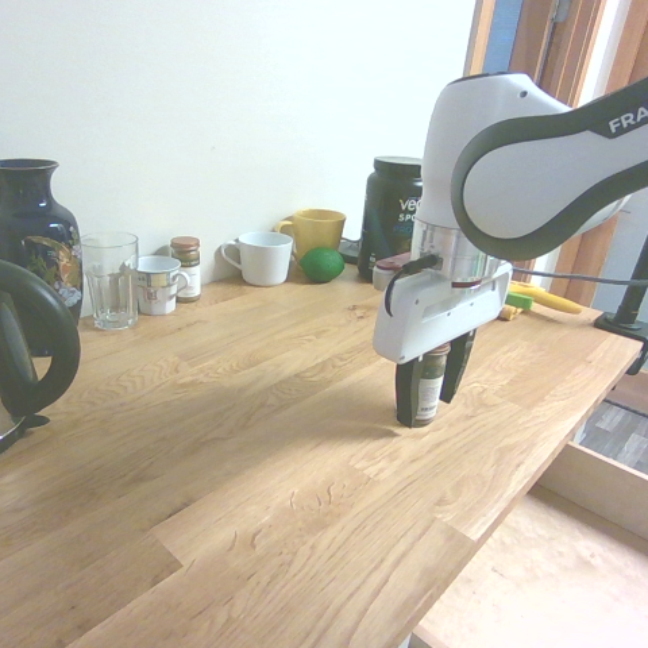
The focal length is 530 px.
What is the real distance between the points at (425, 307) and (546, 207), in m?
0.17
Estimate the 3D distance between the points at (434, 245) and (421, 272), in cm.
2.8
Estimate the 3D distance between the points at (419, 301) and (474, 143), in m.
0.15
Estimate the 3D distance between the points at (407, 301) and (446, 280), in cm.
5.7
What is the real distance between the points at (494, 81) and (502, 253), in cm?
15.8
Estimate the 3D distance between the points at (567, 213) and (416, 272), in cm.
16.4
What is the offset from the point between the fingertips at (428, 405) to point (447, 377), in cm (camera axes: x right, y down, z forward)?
2.8, -3.1, 1.8
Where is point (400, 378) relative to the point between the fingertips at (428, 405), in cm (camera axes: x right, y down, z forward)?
-4.6, -3.7, -5.2
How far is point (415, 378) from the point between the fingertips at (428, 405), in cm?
8.3
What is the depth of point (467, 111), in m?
0.45
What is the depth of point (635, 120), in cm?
31.3
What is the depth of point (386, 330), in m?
0.50
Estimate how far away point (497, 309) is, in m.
0.61
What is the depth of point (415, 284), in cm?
48.9
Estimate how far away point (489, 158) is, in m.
0.37
